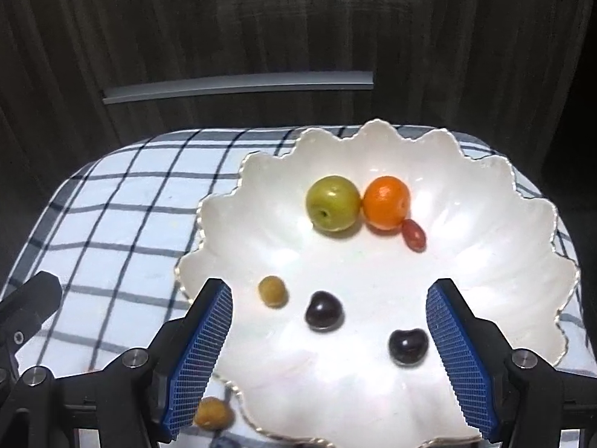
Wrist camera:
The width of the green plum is 0.047 m.
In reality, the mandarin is 0.042 m wide.
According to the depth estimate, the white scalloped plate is 0.256 m from the camera.
